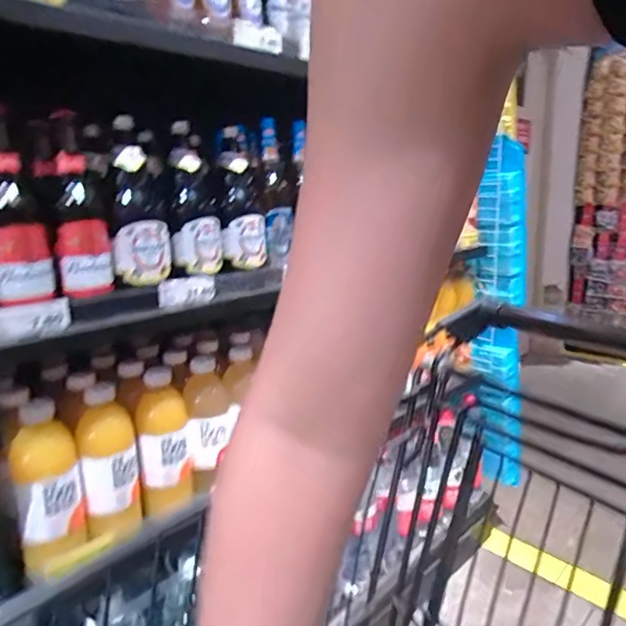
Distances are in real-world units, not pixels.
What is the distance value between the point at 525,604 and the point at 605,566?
2.82 inches

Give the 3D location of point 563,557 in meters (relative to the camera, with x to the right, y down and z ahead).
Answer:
(0.181, 0.176, 0.357)

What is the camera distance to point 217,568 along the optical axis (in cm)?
25.5

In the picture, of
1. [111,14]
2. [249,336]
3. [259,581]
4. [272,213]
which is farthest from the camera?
[249,336]

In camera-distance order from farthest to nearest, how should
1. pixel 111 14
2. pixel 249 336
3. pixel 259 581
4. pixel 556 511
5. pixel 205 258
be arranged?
pixel 249 336 → pixel 205 258 → pixel 111 14 → pixel 556 511 → pixel 259 581

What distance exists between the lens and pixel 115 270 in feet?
2.212

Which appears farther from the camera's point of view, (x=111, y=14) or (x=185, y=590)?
(x=185, y=590)

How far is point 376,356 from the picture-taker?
25.6 centimetres

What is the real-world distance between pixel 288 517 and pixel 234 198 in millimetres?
649

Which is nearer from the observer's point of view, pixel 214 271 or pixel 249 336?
pixel 214 271

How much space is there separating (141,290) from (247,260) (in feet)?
0.656

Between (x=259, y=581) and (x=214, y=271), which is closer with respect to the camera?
(x=259, y=581)

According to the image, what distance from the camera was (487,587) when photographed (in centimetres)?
39.9

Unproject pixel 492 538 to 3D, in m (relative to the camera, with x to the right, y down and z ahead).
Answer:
(0.147, 0.184, 0.404)

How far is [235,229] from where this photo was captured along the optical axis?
80.7 centimetres

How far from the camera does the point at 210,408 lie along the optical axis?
0.832 m

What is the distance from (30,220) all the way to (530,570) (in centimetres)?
64.4

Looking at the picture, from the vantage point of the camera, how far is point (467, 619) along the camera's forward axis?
1.342 feet

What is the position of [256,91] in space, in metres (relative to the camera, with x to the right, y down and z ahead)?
(-0.095, -0.374, 0.833)

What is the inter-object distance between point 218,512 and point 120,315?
18.78 inches

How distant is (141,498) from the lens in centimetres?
75.6

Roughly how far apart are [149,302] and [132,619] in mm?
546

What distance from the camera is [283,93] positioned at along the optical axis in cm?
86.9
